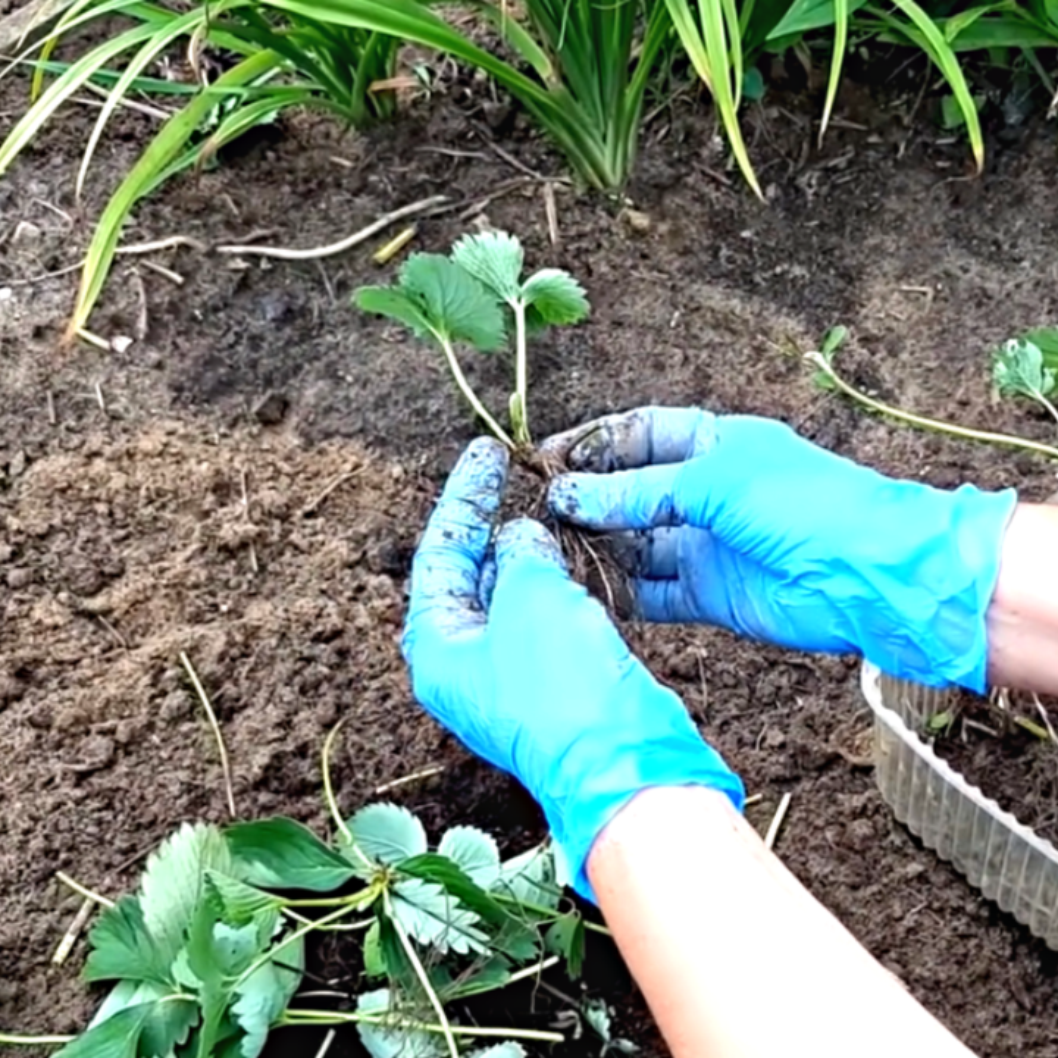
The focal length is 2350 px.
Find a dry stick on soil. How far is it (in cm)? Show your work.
Pixel: (344, 240)
Edge pixels: (218, 253), (447, 202)
Size in pixels = √((447 − 218)² + (253 − 202)²) = 235 px
True size ≈ 11.2 cm
Depth = focal length × true size / size in pixels = 2350 × 11.2 / 235 = 112.0 cm
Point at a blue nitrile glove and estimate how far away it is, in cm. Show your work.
Pixel: (789, 538)
Edge pixels: (542, 447), (983, 606)
Size in pixels = √((983 − 542)² + (606 − 447)²) = 469 px
True size ≈ 17.2 cm
Depth = focal length × true size / size in pixels = 2350 × 17.2 / 469 = 86.2 cm
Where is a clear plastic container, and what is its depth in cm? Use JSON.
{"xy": [1023, 853], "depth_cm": 88.8}
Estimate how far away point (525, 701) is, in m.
0.815
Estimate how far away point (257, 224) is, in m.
1.115
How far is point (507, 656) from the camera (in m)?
0.828
